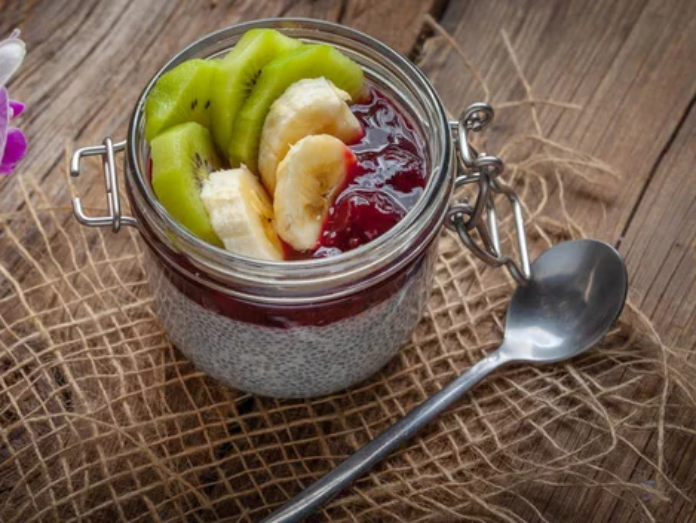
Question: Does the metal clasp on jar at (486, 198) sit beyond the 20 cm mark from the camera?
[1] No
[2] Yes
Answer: [2]

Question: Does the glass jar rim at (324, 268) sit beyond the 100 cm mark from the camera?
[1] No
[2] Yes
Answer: [1]

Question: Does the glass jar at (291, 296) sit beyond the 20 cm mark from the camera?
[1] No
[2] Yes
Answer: [2]

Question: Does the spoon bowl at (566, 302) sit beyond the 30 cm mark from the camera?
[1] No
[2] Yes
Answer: [2]

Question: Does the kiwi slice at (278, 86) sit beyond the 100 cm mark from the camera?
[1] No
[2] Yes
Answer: [1]

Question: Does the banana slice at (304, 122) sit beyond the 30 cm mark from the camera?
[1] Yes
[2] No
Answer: [1]

